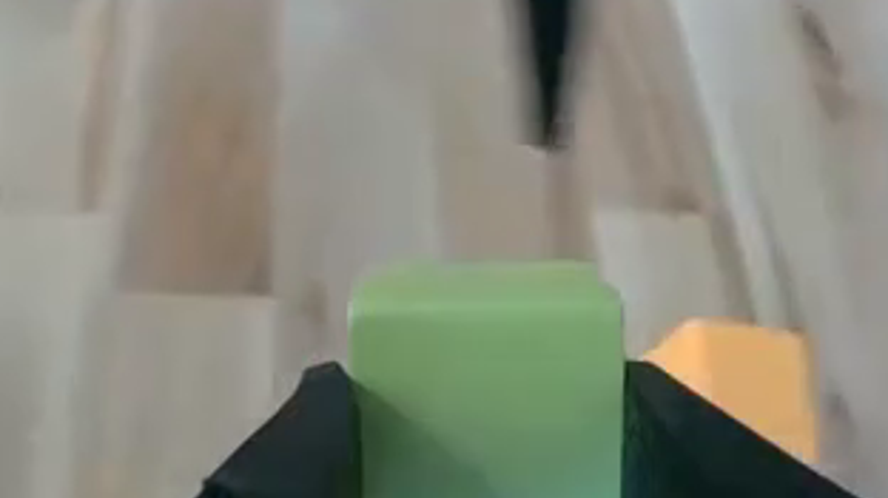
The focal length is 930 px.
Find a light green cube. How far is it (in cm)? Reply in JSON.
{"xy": [482, 411], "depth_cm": 9.8}
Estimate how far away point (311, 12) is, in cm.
27.6
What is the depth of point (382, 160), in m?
0.254
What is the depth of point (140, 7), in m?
0.265
